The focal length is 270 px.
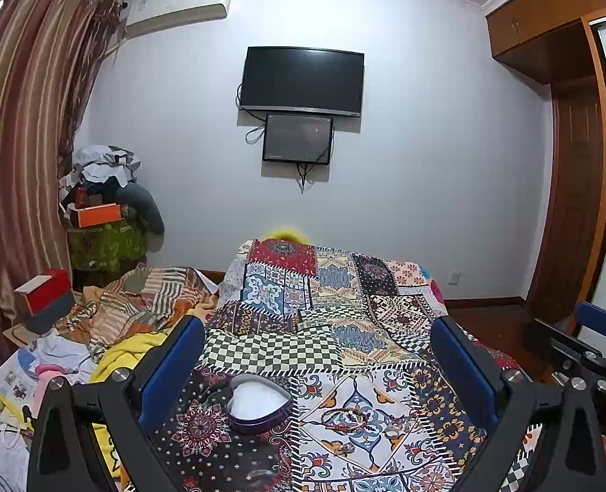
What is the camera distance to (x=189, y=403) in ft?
1.125

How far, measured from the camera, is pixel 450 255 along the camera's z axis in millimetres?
1739

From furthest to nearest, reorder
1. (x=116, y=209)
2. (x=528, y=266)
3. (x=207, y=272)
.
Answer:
1. (x=528, y=266)
2. (x=116, y=209)
3. (x=207, y=272)

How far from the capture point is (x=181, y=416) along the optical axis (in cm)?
32.3

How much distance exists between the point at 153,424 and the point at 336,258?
3.144 feet

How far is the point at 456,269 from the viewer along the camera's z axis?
5.814 feet

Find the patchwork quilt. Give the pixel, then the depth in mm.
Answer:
(281, 336), 528 mm

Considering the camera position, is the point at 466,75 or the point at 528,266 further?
the point at 528,266

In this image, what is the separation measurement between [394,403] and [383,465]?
12.8cm

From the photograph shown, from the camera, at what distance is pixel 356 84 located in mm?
1381

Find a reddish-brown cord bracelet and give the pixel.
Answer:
[344,419]

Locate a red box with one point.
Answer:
(47, 294)

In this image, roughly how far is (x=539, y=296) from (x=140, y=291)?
2668 millimetres

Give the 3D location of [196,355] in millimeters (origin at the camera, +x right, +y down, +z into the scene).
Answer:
(-45, 46, 100)

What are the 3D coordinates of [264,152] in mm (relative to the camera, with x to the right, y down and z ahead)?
(-231, -548, 1502)

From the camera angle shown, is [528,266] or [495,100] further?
[528,266]

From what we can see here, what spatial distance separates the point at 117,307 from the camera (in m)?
0.776

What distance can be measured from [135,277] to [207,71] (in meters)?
1.332

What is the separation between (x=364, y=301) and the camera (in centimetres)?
82.8

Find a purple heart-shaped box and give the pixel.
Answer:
[258, 406]

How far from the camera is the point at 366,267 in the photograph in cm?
96.1
